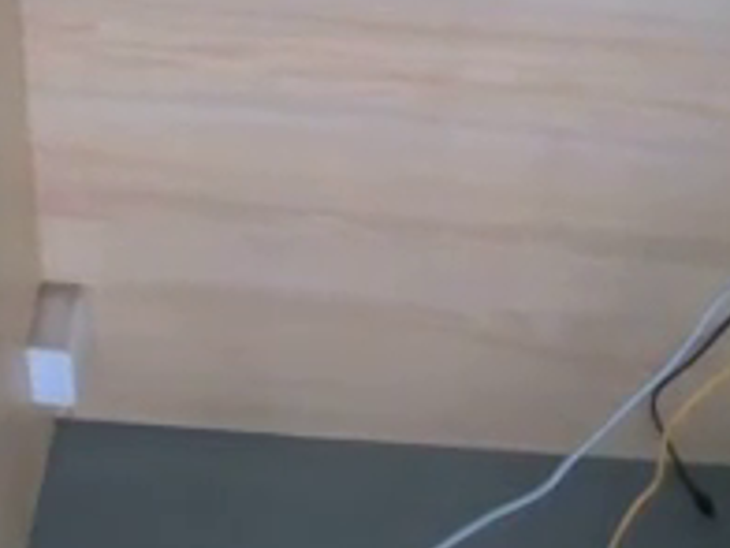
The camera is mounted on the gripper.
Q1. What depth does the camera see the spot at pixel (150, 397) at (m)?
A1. 1.269 m

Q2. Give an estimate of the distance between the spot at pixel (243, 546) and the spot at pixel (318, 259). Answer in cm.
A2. 30.2 cm

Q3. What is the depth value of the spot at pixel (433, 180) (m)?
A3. 1.072 m

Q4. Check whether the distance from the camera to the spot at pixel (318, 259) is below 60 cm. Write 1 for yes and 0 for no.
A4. 0

